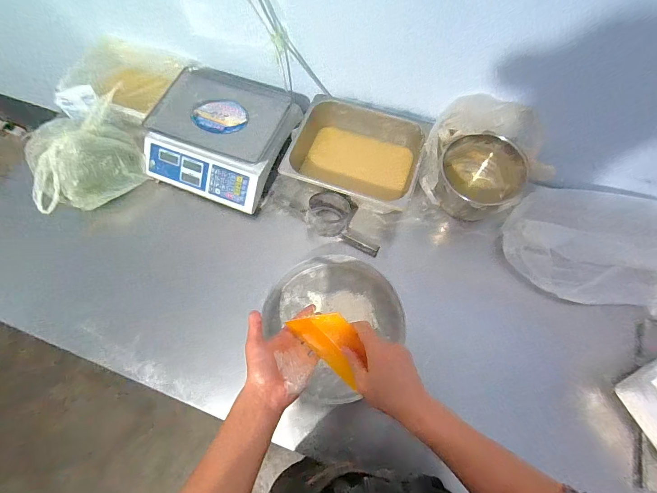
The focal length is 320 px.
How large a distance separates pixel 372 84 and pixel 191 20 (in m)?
0.596

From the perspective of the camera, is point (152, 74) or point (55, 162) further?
point (152, 74)

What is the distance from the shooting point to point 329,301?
2.407ft

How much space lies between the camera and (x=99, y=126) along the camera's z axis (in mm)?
826

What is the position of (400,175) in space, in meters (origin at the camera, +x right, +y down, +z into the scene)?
(0.191, -0.188, 0.848)

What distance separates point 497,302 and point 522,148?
37.3 centimetres

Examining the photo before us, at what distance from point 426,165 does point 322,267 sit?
365 mm

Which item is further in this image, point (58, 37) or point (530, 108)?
point (58, 37)

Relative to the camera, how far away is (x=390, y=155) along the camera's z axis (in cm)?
83.2

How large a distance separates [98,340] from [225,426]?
51.9cm

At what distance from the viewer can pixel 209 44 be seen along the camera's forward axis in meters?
0.980

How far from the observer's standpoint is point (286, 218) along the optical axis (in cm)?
84.7

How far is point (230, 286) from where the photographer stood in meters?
0.804

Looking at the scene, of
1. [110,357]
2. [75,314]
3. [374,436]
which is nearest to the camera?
[374,436]

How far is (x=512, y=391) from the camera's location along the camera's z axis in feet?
2.434

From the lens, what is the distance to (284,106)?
2.690 feet

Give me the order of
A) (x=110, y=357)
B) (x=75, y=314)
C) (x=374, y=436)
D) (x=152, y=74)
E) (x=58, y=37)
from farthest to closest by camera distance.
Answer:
(x=58, y=37)
(x=152, y=74)
(x=75, y=314)
(x=110, y=357)
(x=374, y=436)

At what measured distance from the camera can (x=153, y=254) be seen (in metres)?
0.860

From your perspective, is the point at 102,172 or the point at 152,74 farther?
the point at 152,74

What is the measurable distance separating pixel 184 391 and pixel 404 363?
1.657 ft

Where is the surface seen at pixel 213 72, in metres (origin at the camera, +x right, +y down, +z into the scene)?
(-0.318, -0.479, 0.877)

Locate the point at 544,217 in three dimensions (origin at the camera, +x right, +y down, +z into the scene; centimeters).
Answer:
(54.4, -7.2, 80.2)

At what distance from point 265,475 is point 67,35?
2.254m
